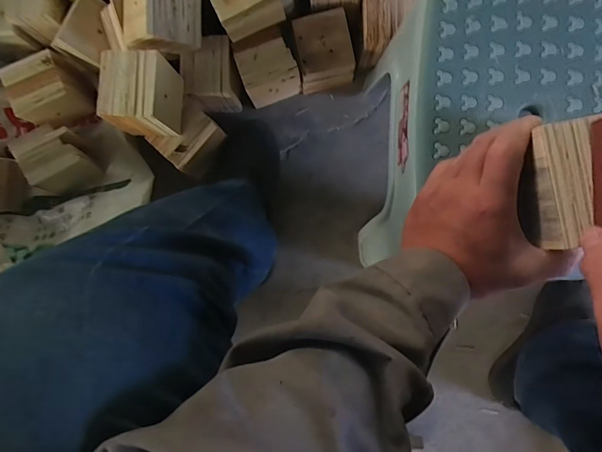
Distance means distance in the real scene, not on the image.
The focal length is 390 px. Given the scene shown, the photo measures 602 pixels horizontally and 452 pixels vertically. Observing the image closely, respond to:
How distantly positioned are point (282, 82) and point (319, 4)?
0.139 metres

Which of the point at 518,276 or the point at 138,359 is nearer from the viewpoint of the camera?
the point at 138,359

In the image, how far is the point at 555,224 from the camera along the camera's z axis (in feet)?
0.952

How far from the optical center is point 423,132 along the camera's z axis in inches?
15.24

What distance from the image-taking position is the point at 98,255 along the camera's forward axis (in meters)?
0.264

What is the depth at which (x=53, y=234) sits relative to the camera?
75.6 cm

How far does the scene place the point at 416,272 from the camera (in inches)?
12.44

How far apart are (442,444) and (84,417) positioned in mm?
650

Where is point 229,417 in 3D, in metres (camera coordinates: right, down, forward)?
(-0.037, 0.098, 0.202)

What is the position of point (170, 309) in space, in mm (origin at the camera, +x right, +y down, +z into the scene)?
(-87, 55, 262)

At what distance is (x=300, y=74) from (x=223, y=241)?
0.327m

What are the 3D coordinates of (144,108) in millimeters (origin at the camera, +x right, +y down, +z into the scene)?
(-217, -163, 545)

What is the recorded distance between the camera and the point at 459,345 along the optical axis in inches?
26.41

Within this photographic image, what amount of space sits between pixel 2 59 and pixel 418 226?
85.8 cm

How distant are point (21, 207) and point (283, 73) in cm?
61.1

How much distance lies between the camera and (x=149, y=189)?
2.270 feet

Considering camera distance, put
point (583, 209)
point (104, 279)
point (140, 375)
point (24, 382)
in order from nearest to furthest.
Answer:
point (24, 382)
point (140, 375)
point (104, 279)
point (583, 209)

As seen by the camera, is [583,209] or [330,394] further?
[583,209]

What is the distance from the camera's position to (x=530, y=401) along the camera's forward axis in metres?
0.564

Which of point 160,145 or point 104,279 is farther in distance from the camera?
point 160,145

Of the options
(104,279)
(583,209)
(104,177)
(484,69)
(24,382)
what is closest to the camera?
(24,382)

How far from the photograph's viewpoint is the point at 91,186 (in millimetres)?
754

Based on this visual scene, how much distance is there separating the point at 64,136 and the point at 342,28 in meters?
0.506
